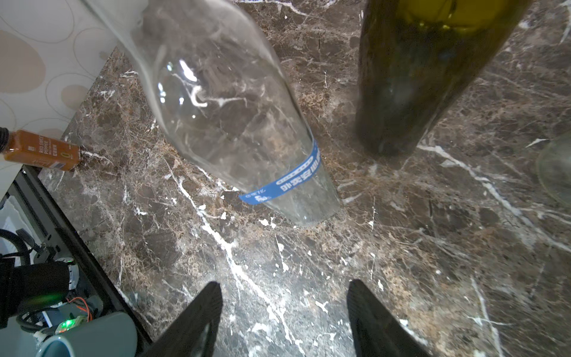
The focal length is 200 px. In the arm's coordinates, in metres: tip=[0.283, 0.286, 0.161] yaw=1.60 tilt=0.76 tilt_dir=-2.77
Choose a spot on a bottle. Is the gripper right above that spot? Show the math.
Bottle: at (429, 42)
Where the gripper would land: (323, 255)
Error right in the image ≈ 0.071 m
Error up in the image ≈ 0.106 m
Image right, in the arm's axes = (cos(yaw), sin(yaw)) = (cos(1.60), sin(1.60)) = (-0.029, 1.000)
Image up, in the arm's axes = (-sin(yaw), cos(yaw)) = (-1.000, -0.029)
Move = error right * image right + error up * image up = 0.071 * (-0.029, 1.000) + 0.106 * (-1.000, -0.029) = (-0.108, 0.068) m
Target = tip + move = (0.283, 0.286) + (-0.108, 0.068) = (0.175, 0.354) m
Length of the move = sqrt((-0.108)^2 + 0.068^2) = 0.128 m
Lined up (within 0.02 m)? 0.128 >= 0.02, so no
